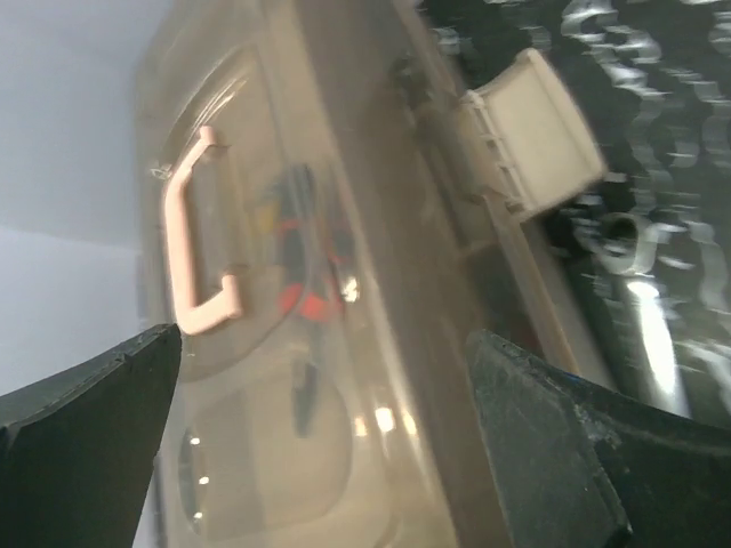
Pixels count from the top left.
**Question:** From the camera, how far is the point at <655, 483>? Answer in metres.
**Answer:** The depth is 0.067 metres.

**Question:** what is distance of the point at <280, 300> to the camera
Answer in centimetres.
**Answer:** The camera is 22.8 centimetres from the point at <280, 300>.

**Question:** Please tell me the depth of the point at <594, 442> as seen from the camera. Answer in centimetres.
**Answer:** Roughly 8.1 centimetres.

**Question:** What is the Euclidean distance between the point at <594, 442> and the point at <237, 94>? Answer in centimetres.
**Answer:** approx 26.1 centimetres

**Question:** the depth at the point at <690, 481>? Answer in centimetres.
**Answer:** About 6.1 centimetres from the camera.

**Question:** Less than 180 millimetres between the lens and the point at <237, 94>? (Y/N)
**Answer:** N.

